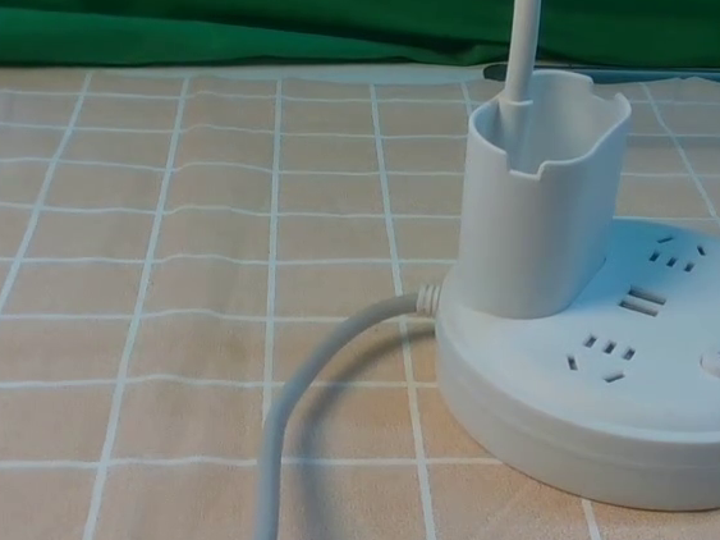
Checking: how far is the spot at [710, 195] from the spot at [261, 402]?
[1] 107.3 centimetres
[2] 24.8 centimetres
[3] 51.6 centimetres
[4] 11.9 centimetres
[2] 24.8 centimetres
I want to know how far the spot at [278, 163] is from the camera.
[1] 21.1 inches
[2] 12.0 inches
[1] 21.1 inches
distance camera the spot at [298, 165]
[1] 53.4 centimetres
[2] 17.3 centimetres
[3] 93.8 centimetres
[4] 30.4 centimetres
[1] 53.4 centimetres
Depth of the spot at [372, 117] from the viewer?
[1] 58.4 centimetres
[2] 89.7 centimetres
[1] 58.4 centimetres
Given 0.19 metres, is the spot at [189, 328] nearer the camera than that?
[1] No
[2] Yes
[1] No
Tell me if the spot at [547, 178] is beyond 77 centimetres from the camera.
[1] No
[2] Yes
[1] No
